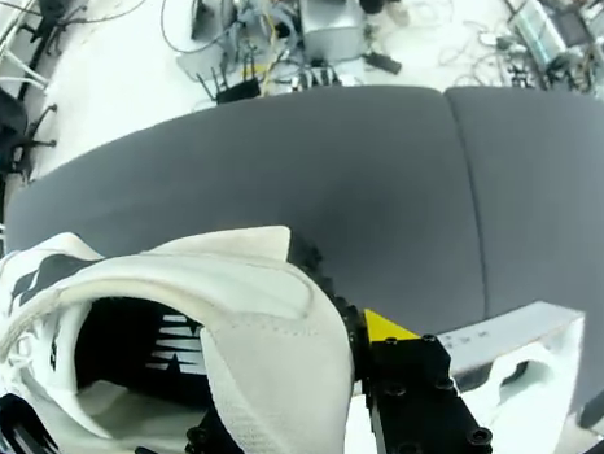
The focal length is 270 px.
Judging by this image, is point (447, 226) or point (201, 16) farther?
point (201, 16)

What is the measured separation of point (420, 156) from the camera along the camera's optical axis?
0.329 metres

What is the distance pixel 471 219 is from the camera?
12.43 inches

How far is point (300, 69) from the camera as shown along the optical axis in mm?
1028

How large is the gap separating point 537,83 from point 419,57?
0.742 metres

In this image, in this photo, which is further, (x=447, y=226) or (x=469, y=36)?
(x=469, y=36)

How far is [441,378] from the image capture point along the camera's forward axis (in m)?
0.072

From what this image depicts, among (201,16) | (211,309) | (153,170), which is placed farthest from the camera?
(201,16)

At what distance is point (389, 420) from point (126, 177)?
0.476m

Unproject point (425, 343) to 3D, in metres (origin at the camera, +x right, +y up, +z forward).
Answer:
(0.046, -0.046, 0.091)

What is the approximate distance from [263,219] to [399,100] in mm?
249

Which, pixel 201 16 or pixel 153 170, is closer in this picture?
pixel 153 170

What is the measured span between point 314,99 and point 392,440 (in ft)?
1.248

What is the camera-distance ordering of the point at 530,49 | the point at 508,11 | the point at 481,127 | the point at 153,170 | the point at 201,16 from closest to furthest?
the point at 481,127 < the point at 153,170 < the point at 201,16 < the point at 530,49 < the point at 508,11

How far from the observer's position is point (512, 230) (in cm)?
30.6

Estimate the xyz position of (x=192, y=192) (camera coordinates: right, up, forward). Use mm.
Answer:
(-157, 46, 366)

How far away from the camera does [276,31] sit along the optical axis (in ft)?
2.986

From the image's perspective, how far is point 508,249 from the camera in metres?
0.305

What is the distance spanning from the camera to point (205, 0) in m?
0.864

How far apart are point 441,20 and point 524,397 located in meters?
1.711

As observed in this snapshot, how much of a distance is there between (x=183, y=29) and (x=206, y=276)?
4.157ft

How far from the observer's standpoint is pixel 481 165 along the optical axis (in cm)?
31.7

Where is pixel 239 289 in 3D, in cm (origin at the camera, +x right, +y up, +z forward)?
(-2.0, -1.9, 8.1)
